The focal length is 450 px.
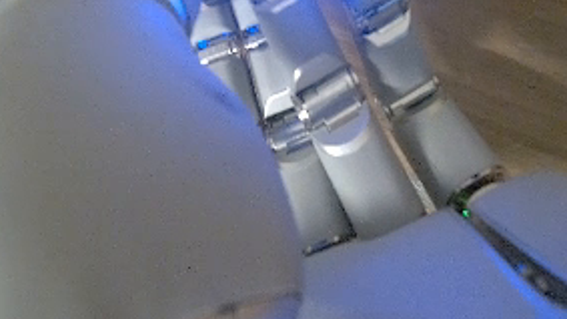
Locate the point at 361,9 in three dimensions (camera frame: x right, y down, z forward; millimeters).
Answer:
(21, -36, 114)

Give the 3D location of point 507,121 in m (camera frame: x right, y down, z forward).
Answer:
(0.078, -0.012, 0.148)

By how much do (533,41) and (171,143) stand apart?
0.113 meters

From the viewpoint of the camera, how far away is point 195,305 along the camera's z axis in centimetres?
4.9

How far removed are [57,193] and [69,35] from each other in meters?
0.021

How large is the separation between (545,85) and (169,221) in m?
0.122

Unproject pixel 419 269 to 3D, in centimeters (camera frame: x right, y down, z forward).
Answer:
(2.1, 1.5, 6.7)

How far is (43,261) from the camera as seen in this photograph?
0.045 m

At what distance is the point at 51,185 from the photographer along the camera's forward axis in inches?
1.91

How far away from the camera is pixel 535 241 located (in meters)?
0.067

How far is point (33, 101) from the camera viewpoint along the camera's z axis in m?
0.053

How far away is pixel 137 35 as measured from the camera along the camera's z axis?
0.208ft

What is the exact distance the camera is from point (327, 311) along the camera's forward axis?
0.064m

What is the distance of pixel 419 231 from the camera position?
73 mm

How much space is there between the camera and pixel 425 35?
6.01 inches

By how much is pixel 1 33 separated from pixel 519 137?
14.9 cm

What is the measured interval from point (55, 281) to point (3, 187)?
1.1 centimetres

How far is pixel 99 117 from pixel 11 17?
2.0cm
